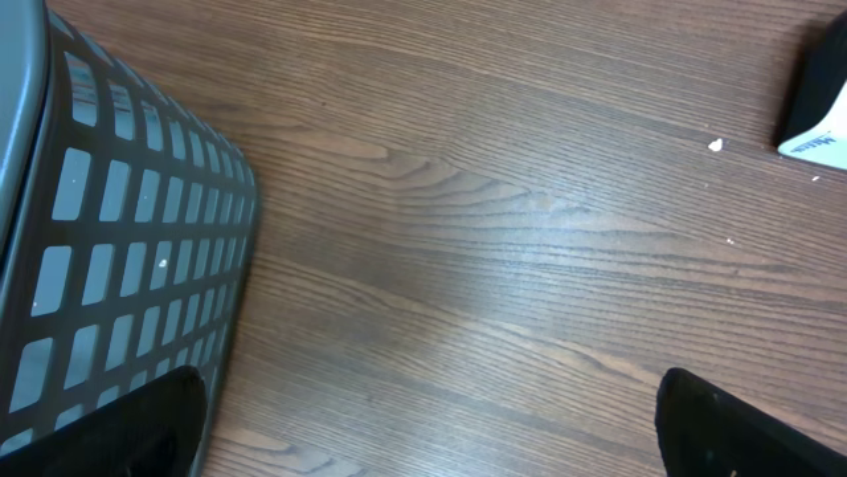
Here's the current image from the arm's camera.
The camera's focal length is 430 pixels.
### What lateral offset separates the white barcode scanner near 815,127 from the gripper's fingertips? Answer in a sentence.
Measured left/right from the fingertips, the white barcode scanner near 815,127 sits 29.6 centimetres right.

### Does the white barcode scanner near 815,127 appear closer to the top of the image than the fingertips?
Yes.

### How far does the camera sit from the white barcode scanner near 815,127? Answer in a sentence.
The white barcode scanner near 815,127 lies at roughly 32.2 centimetres from the camera.

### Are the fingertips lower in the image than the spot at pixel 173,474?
No.

